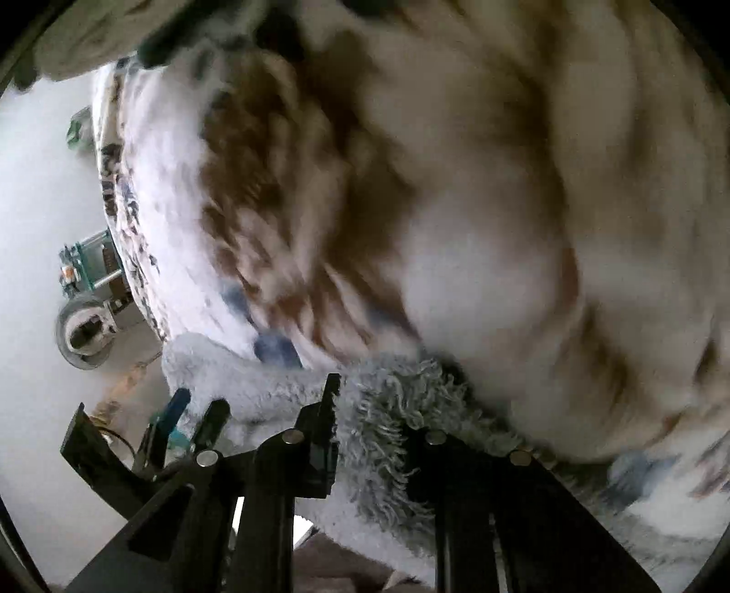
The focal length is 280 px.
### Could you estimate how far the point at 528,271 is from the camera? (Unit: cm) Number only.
11.1

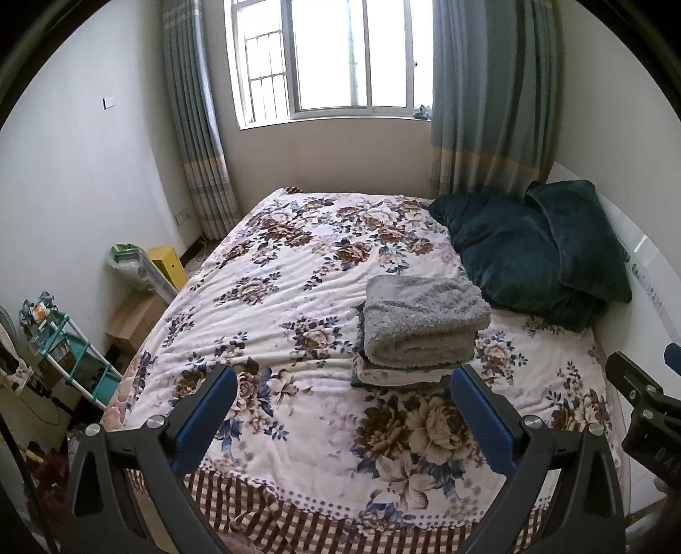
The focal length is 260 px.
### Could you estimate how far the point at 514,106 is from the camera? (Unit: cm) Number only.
102.2

